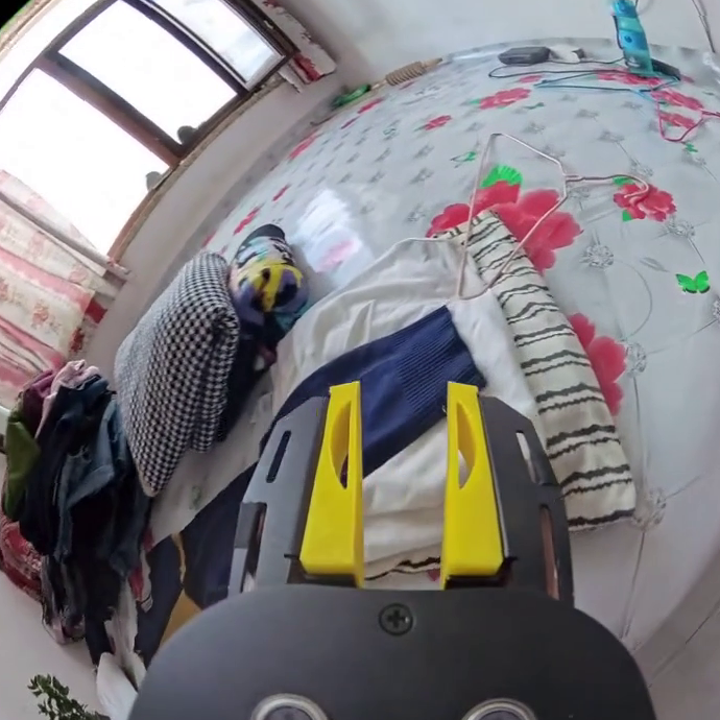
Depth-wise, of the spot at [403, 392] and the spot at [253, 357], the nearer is the spot at [403, 392].
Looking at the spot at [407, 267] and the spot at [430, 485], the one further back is the spot at [407, 267].
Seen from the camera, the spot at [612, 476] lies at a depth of fourteen centimetres.
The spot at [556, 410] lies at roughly eighteen centimetres from the camera.
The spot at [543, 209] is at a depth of thirty-one centimetres.
